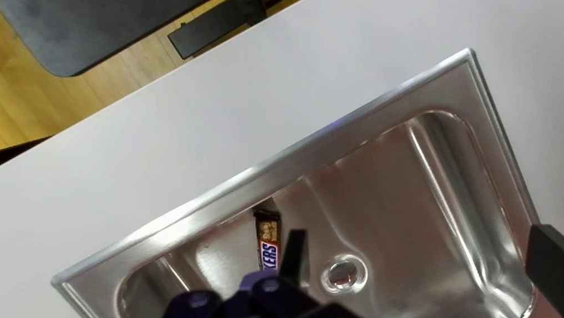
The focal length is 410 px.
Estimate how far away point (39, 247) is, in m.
0.402
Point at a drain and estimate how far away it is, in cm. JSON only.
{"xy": [343, 277], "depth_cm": 58.3}
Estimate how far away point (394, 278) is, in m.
0.595
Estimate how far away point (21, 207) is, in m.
0.388
